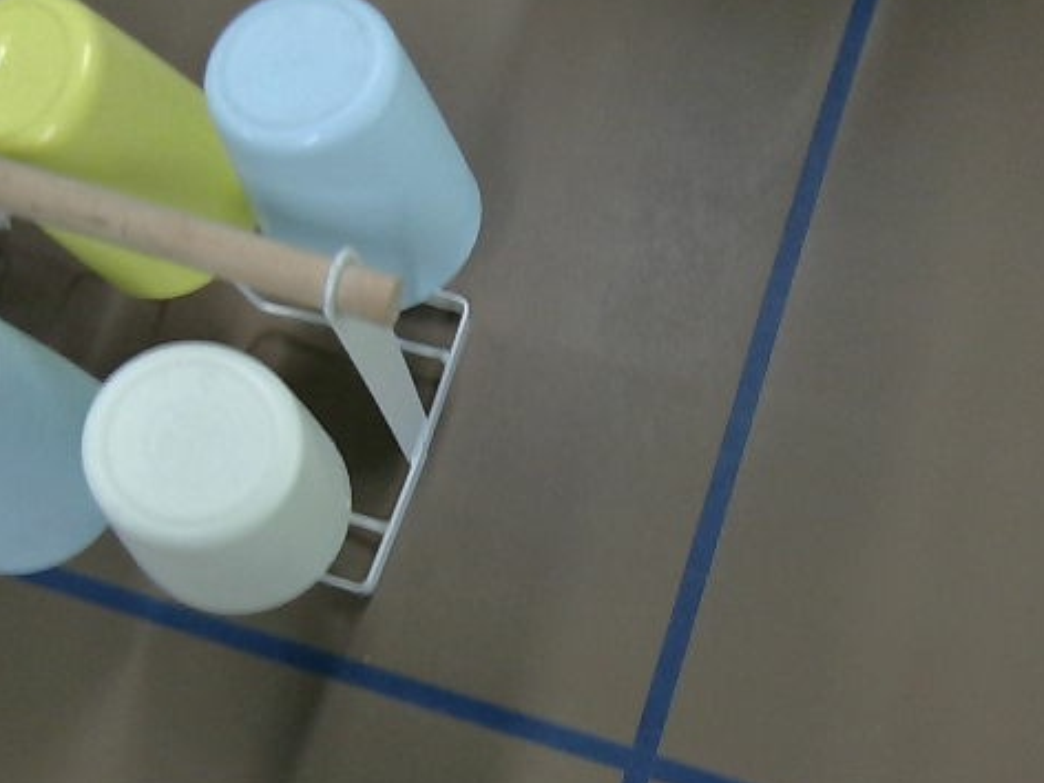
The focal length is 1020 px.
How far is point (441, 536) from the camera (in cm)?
42.1
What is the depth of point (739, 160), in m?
0.46
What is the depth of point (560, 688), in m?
0.41
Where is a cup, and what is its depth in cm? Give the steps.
Location: (346, 158)
Opposite edges: (250, 195), (434, 103)
Size in the image = sqrt((434 - 250)^2 + (195 - 103)^2) = 206 px
True size: about 6.1 cm
Depth = focal length * true size / size in the image = 1020 * 6.1 / 206 = 30.2 cm
